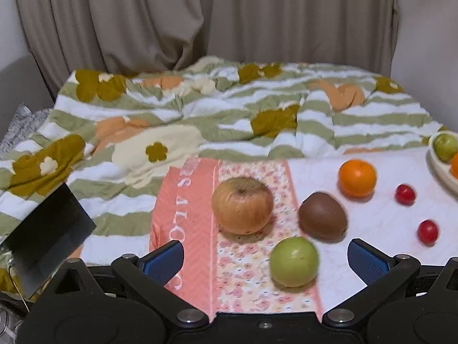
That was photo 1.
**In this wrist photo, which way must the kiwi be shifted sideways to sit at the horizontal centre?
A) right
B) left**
B

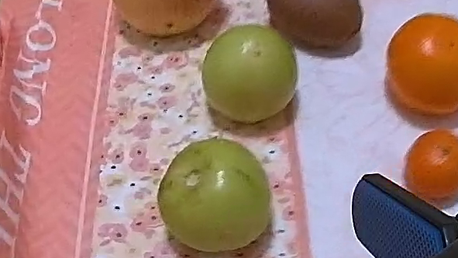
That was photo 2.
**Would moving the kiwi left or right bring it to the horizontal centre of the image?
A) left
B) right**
A

